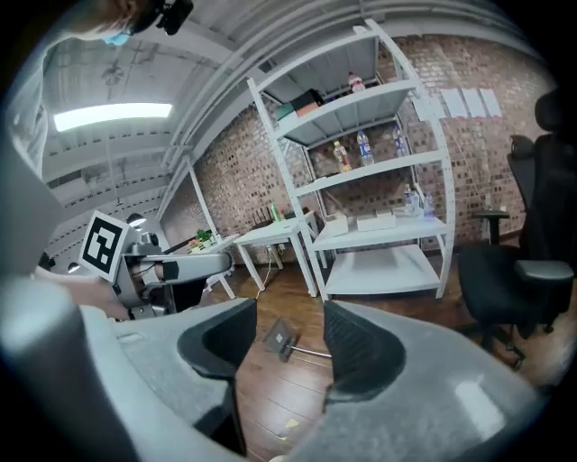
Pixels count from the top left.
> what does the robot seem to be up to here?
maybe reaching for the grey thing with a rod on the floor
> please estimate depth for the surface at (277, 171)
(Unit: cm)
161.6 cm.
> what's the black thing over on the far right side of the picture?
an office chair with armrests
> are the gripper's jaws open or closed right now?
they're open, with a gap between them.
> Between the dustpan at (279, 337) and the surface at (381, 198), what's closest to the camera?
The dustpan at (279, 337).
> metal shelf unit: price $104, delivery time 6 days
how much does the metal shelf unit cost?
$104
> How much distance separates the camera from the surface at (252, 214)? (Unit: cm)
205.1 cm.
